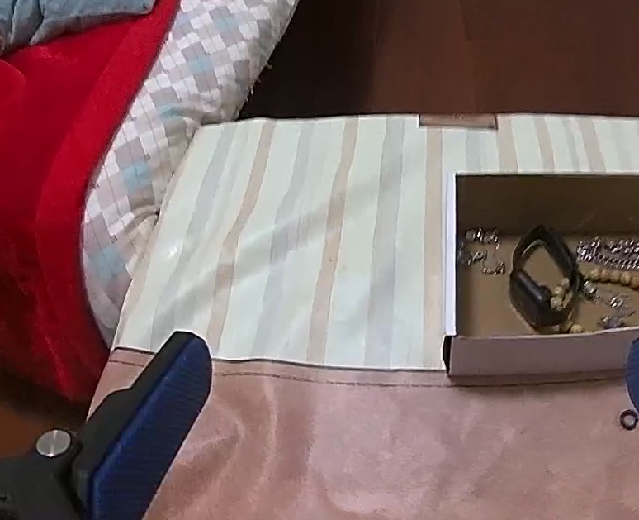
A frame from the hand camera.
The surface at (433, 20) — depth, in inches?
51in

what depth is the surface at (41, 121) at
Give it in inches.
19in

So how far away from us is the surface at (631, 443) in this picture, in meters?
0.27m

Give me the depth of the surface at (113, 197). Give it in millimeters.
434mm

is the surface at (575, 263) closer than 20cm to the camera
no

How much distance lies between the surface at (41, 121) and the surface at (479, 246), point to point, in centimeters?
46cm

